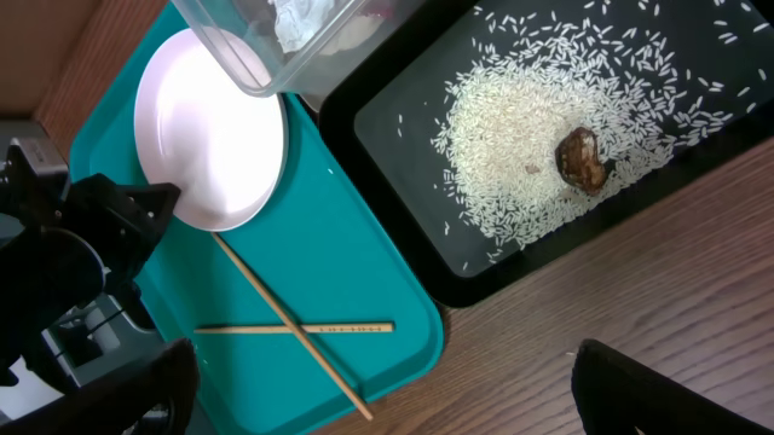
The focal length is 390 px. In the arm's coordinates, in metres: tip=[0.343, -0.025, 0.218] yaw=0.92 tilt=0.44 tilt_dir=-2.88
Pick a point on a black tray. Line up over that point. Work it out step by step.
Black tray: pixel (457, 290)
Spot straight below the gripper: (486, 216)
Offset right in the picture ≈ -0.019 m
Offset up in the picture ≈ -0.059 m
Picture right, in the arm's axes = (cos(yaw), sin(yaw)) = (cos(0.92), sin(0.92)) = (0.606, 0.796)
Picture up, in the arm's axes = (-sin(yaw), cos(yaw)) = (-0.796, 0.606)
Move = offset right × picture right + offset up × picture up = -0.019 × (0.606, 0.796) + (-0.059) × (-0.796, 0.606) = (0.035, -0.051) m
Target = tip + move = (0.343, -0.025) + (0.035, -0.051) = (0.378, -0.076) m
Distance to move = √(0.035² + (-0.051)²) = 0.062 m
Lined up already (within 0.02 m)? 0.062 ≥ 0.02, so no
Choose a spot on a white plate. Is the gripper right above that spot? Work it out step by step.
White plate: pixel (211, 132)
Spot straight below the gripper: (486, 216)
Offset right in the picture ≈ -0.268 m
Offset up in the picture ≈ 0.068 m
Picture right, in the arm's axes = (cos(yaw), sin(yaw)) = (cos(0.92), sin(0.92)) = (0.606, 0.796)
Picture up, in the arm's axes = (-sin(yaw), cos(yaw)) = (-0.796, 0.606)
Move = offset right × picture right + offset up × picture up = -0.268 × (0.606, 0.796) + 0.068 × (-0.796, 0.606) = (-0.217, -0.172) m
Target = tip + move = (0.343, -0.025) + (-0.217, -0.172) = (0.126, -0.197) m
Distance to move = √((-0.217)² + (-0.172)²) = 0.277 m
Lined up (within 0.02 m)? 0.277 ≥ 0.02, so no
